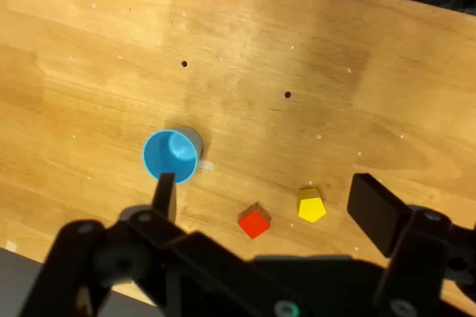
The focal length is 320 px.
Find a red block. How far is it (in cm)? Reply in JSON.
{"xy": [254, 223], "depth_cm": 49.6}
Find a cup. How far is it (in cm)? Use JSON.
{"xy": [167, 153], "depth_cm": 50.3}
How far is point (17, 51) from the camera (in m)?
0.537
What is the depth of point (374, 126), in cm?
44.9
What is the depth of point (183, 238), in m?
0.095
